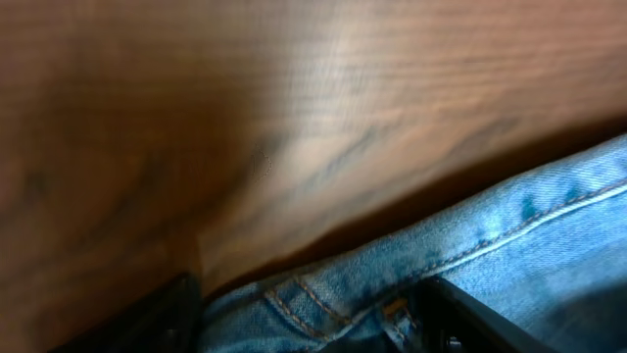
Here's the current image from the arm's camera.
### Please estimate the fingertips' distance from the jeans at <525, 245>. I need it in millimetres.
Close to 75 millimeters.

